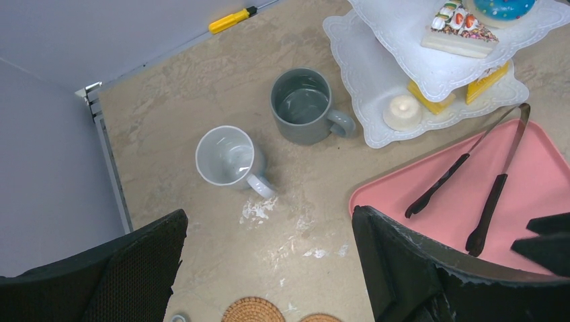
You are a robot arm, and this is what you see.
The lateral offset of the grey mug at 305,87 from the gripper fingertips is 3.4 centimetres right.
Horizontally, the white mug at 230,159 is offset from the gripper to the left.
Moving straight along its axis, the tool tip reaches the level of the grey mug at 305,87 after 32.5 centimetres.
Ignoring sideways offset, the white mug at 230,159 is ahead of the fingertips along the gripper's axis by 25.6 centimetres.
